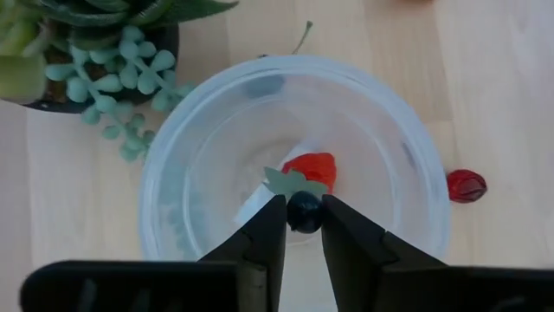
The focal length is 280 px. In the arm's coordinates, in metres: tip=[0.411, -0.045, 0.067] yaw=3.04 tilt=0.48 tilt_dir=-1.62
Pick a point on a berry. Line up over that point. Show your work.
Berry: at (305, 212)
Going straight down, the gripper lands at: (305, 208)
Offset right in the image: about -0.001 m
Offset up in the image: about -0.001 m
Image right, in the arm's axes = (cos(yaw), sin(yaw)) = (cos(3.04), sin(3.04)) = (-0.995, 0.101)
Image up, in the arm's axes = (-sin(yaw), cos(yaw)) = (-0.101, -0.995)
Move = offset right * image right + offset up * image up = -0.001 * (-0.995, 0.101) + (-0.001) * (-0.101, -0.995) = (0.001, 0.001) m
New position = tip + move = (0.411, -0.045) + (0.001, 0.001) = (0.412, -0.044) m
Length of the move = sqrt(0.001^2 + 0.001^2) = 0.001 m
Lined up already (within 0.02 m)? 0.001 < 0.02, so yes
